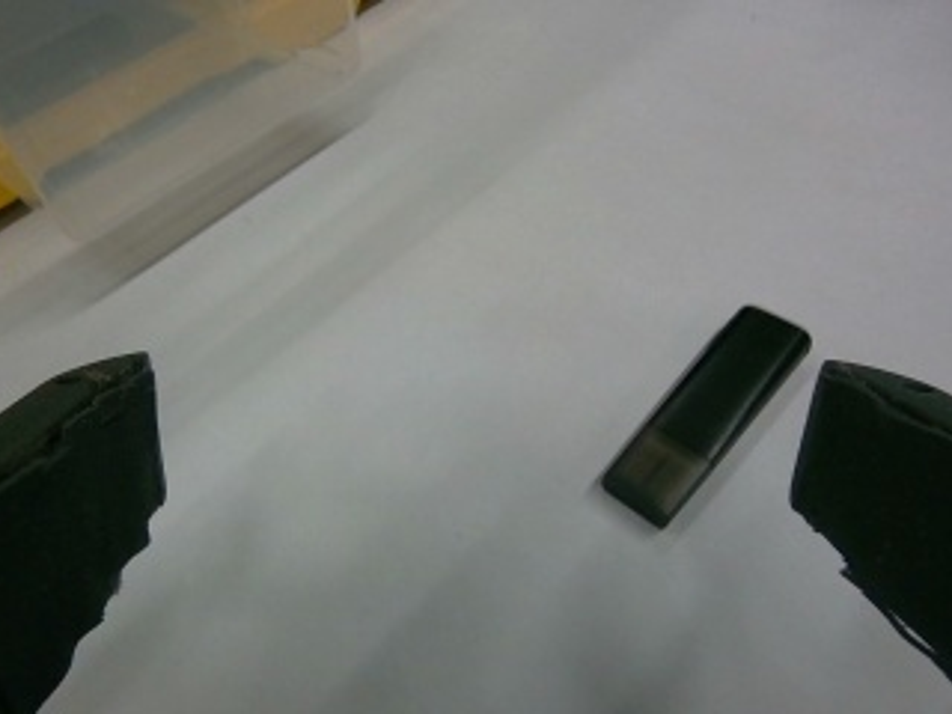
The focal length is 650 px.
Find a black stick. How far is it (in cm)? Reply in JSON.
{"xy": [712, 412], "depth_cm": 14.4}
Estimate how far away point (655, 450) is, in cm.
14.0
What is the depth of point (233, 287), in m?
0.198
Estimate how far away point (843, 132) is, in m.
0.213
